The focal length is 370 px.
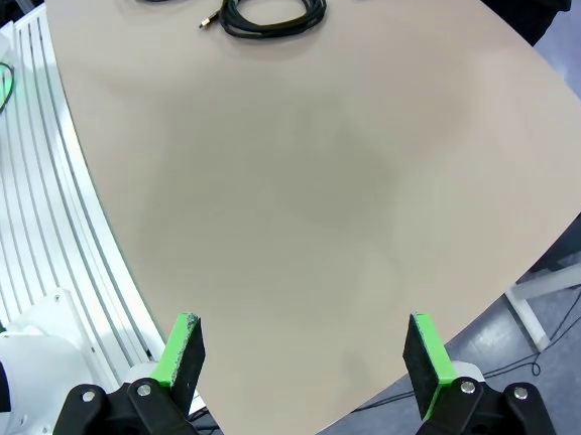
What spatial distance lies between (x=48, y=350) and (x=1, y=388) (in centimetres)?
11.7

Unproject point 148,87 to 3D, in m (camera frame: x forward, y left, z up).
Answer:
(0.387, 0.166, 0.154)

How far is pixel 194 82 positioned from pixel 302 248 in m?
0.227

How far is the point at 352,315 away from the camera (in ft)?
0.981

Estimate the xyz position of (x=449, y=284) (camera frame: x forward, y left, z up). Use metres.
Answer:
(0.306, -0.144, -0.060)

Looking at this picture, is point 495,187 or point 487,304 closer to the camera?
point 487,304

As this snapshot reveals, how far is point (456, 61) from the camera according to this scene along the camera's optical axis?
1.292 feet

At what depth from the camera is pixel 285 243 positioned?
0.322m

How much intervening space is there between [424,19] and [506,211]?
0.922ft

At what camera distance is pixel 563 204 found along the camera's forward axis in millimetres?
330

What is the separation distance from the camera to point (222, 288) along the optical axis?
1.014ft

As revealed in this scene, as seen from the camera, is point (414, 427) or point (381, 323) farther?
point (414, 427)

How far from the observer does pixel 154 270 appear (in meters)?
0.315

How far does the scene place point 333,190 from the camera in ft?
1.108

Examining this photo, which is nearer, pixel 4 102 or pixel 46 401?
pixel 46 401

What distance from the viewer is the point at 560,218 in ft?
1.066

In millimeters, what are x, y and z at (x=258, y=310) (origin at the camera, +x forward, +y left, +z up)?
(302, 27, -79)

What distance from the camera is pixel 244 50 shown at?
40.0 centimetres

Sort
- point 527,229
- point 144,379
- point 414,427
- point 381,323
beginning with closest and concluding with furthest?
1. point 144,379
2. point 381,323
3. point 527,229
4. point 414,427

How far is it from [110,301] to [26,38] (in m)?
0.743

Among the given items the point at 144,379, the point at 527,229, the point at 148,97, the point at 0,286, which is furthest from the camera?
the point at 0,286

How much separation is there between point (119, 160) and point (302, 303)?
0.239m

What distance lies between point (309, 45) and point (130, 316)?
0.414m
